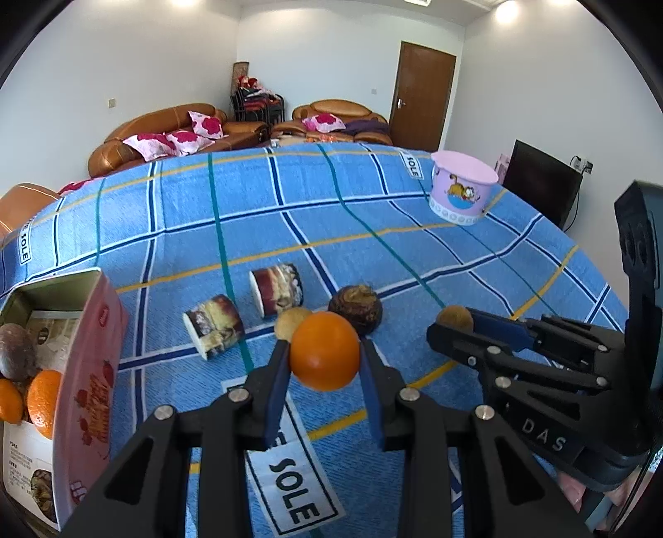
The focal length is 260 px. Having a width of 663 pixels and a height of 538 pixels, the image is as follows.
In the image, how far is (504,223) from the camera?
0.314 metres

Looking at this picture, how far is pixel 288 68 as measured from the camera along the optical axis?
2.858 metres

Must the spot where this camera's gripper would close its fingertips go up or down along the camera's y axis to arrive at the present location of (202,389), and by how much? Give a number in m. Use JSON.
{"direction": "down", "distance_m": 0.028}

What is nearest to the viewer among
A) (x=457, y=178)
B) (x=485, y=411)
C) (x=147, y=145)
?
(x=485, y=411)

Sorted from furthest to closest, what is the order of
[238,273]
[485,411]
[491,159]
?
1. [491,159]
2. [238,273]
3. [485,411]

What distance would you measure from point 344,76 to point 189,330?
4.237 m

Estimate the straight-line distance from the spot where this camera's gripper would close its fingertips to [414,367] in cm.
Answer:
6.7

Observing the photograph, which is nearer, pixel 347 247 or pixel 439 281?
pixel 439 281

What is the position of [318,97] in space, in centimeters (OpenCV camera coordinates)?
(-9.2, -289.3, 316.6)

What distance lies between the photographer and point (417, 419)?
0.066 metres

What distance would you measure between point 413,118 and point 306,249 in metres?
4.199

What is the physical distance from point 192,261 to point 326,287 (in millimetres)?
127

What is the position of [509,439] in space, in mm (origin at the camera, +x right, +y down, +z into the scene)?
(55, 46, 49)

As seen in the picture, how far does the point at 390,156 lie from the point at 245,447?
412mm

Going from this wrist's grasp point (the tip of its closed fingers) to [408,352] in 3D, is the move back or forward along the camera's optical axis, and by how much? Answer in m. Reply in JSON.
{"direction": "forward", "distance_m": 0.031}

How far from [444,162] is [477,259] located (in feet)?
0.471

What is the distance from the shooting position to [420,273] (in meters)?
0.225

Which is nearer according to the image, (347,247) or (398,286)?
(398,286)

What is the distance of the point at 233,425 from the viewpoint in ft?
0.213

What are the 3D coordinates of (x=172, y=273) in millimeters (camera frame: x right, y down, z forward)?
(-136, -9, 198)

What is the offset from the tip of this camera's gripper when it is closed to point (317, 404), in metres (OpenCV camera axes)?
(-0.003, 0.034, 0.002)

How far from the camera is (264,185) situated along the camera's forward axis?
0.286 m

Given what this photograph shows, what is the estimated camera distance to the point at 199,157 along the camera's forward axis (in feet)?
0.870

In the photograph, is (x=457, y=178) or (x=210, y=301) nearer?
(x=210, y=301)

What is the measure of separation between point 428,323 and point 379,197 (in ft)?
0.728

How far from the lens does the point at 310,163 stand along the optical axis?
30.6 cm

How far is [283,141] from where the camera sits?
185.6 cm
